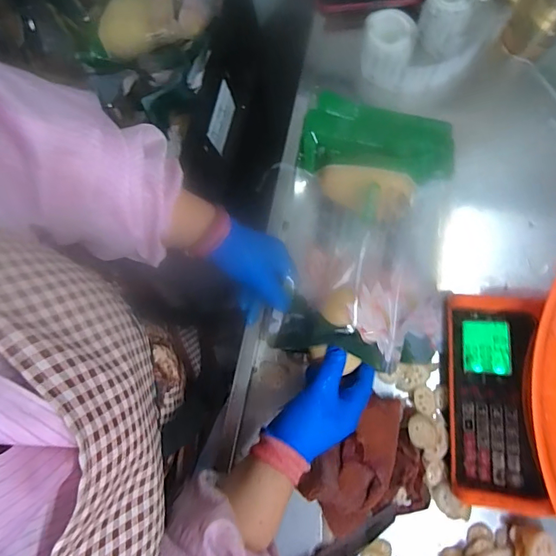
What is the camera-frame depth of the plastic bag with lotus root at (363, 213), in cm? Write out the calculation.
Opposite edges: (375, 106), (354, 356)
Actual size parallel to the image plane ≈ 31.2 cm
Size in the image = √((375 − 354)² + (356 − 106)²) = 251 px
Focal length ≈ 430 px
Distance from the camera = focal length × actual size ÷ size in the image = 430 × 31.2 ÷ 251 = 53.5 cm
